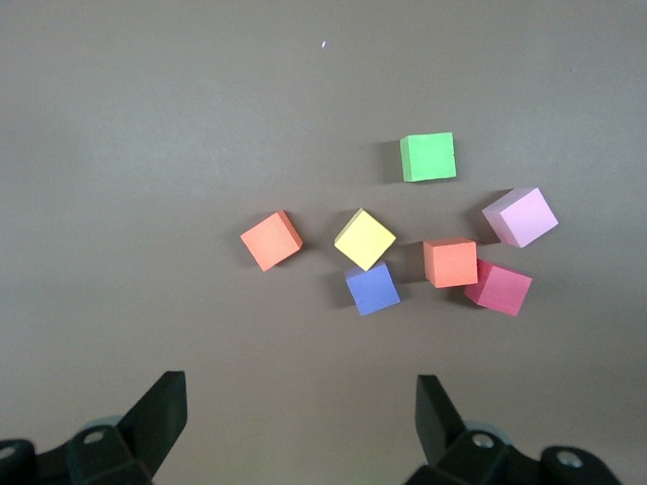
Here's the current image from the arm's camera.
Cutting away the image from the top down, is the green cube at [428, 154] gone before the yellow block at [365, 239]?
Answer: yes
The green cube at [428, 154] gets reached by a sideways scan starting at the image centre if the scan goes which way, left or right?
Answer: right
Suppose you tipped the photo onto its side so its top edge faced right. Which of the yellow block at [365, 239] or the green cube at [428, 154] would sit nearer the right edge?
Answer: the green cube
Is the orange block at [273, 239] inside a full-height crop that spans from the image's left edge to the gripper?
Answer: yes
